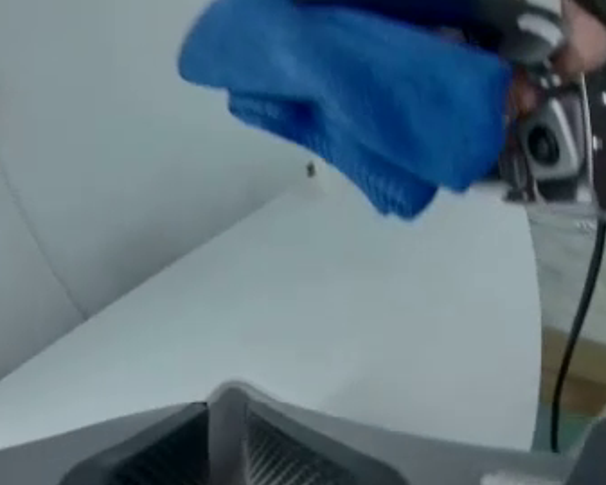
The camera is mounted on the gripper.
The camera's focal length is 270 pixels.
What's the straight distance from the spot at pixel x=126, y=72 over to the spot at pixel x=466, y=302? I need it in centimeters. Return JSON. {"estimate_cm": 77.8}
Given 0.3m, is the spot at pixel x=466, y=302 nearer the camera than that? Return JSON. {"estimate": false}
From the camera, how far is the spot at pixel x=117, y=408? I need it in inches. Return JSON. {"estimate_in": 10.6}
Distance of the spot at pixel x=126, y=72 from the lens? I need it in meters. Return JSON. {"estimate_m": 0.481}
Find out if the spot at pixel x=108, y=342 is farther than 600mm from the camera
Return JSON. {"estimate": false}
